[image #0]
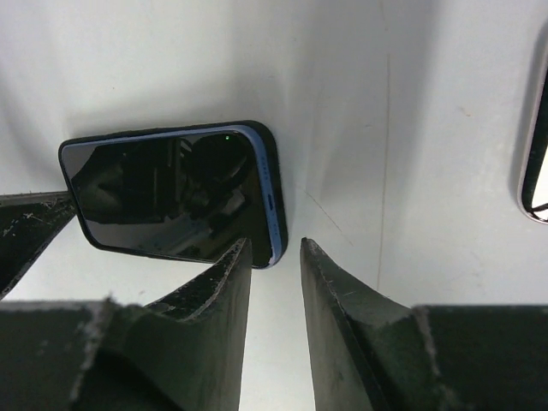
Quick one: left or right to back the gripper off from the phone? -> right
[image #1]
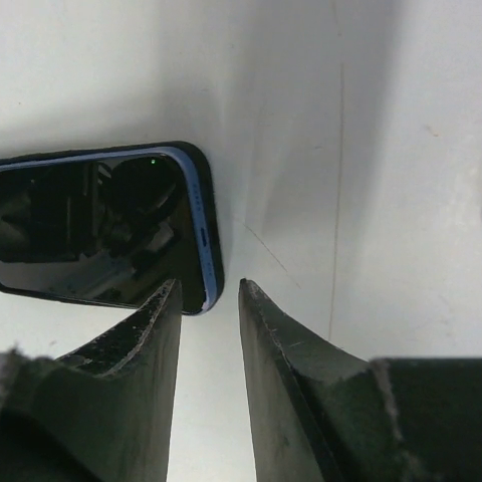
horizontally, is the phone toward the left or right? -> left
